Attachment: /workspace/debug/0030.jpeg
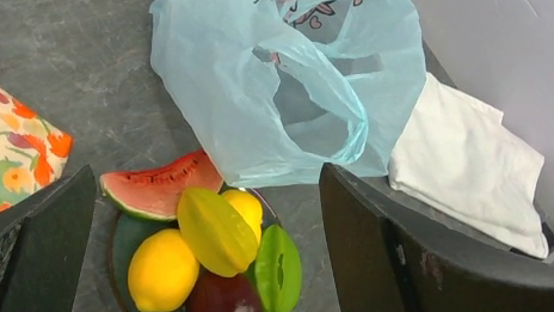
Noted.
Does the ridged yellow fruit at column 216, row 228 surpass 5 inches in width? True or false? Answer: false
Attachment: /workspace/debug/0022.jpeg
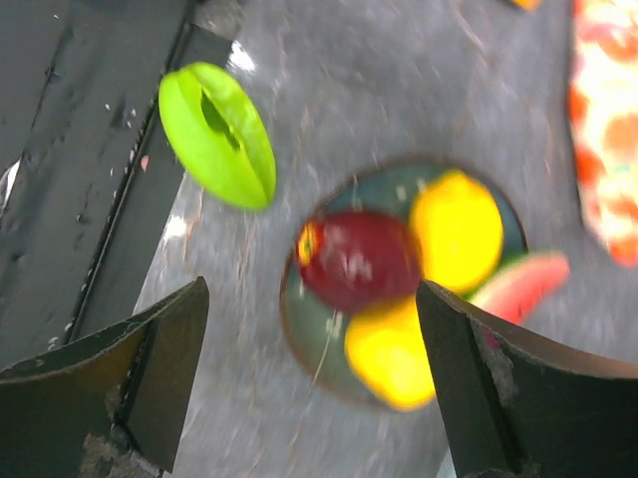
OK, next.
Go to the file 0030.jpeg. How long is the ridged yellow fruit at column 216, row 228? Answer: I make the ridged yellow fruit at column 216, row 228 about 3.7 inches.
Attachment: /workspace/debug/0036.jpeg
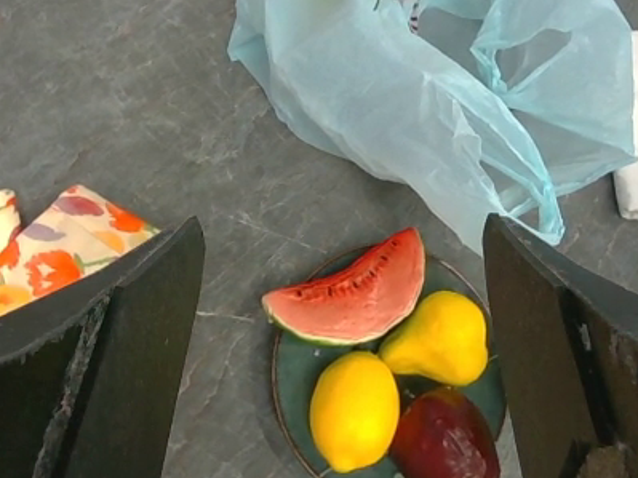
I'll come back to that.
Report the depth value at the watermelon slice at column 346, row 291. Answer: It's 20.0 inches away.
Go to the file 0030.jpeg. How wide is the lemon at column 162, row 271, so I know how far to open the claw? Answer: roughly 2.7 inches
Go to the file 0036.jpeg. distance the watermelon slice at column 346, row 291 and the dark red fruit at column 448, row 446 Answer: ~5.4 inches
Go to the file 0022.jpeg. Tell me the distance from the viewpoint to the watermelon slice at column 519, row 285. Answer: 11.8 inches.
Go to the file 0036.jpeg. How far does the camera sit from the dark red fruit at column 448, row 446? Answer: I'd say 18.0 inches.
